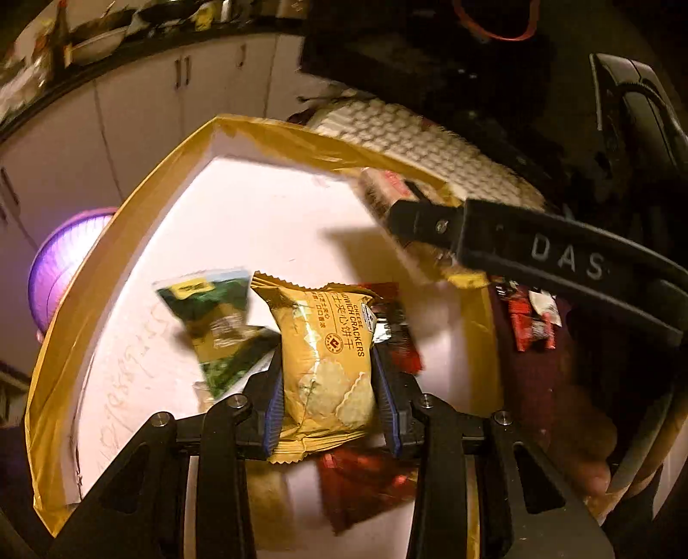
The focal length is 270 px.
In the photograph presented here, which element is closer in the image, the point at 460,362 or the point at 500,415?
the point at 500,415

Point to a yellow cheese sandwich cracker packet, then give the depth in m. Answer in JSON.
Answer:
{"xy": [323, 357], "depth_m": 0.096}

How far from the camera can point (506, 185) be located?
0.950 ft

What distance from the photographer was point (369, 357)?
0.106 meters

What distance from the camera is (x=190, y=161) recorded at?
17.5 cm

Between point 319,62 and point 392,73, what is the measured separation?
4.00 inches

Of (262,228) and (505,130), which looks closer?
(262,228)

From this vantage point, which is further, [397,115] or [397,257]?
[397,115]

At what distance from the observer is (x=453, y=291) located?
0.191 meters

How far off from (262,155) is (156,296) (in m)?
0.153

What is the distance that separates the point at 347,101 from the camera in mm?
272

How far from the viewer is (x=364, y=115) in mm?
267

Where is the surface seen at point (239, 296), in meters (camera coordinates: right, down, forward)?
(-0.043, 0.006, 0.119)

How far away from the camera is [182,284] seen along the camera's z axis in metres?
0.101

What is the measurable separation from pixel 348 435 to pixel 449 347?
10.6 centimetres

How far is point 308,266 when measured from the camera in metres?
0.175

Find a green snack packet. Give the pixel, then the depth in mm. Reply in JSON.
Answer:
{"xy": [215, 327], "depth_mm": 110}

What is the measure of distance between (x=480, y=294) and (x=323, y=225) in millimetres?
124

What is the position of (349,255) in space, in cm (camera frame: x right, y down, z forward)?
(1.3, -1.9, 18.9)
